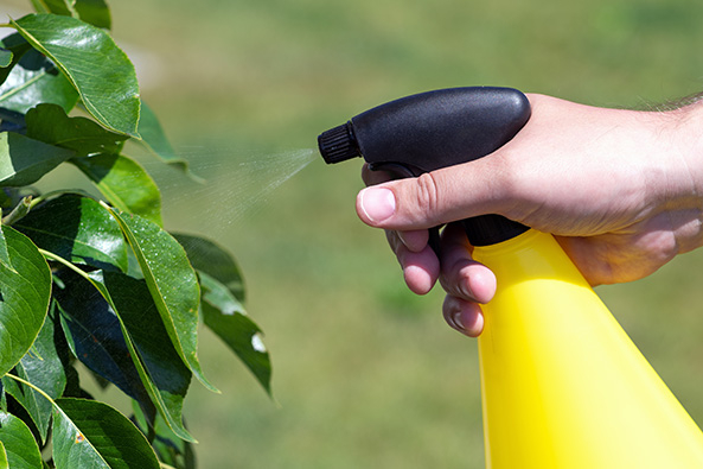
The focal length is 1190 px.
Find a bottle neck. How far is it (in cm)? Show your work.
Position in the image: (491, 229)
Edge pixels: (465, 229), (529, 228)
Apparent size = sqrt((529 - 465)^2 + (229 - 228)^2) = 64 px
True size ≈ 3.4 cm
Depth = focal length * true size / apparent size = 1190 * 3.4 / 64 = 63.2 cm
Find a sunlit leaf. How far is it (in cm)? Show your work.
Position in the image: (167, 283)
Edge pixels: (139, 216), (212, 390)
Apparent size = sqrt((212 - 139)^2 + (390 - 216)^2) = 189 px
True size ≈ 8.1 cm
Depth = focal length * true size / apparent size = 1190 * 8.1 / 189 = 51.0 cm
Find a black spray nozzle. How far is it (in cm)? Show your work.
Position in the image: (436, 139)
Edge pixels: (320, 134), (510, 139)
Apparent size = sqrt((510 - 320)^2 + (139 - 134)^2) = 190 px
True size ≈ 9.8 cm
Depth = focal length * true size / apparent size = 1190 * 9.8 / 190 = 61.4 cm
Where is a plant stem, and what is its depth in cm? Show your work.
Position in the image: (64, 262)
Edge pixels: (39, 248), (91, 280)
Apparent size = sqrt((91 - 39)^2 + (280 - 248)^2) = 61 px
True size ≈ 2.7 cm
Depth = focal length * true size / apparent size = 1190 * 2.7 / 61 = 52.7 cm
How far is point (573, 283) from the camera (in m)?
0.616
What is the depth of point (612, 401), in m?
0.584
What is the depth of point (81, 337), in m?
0.534
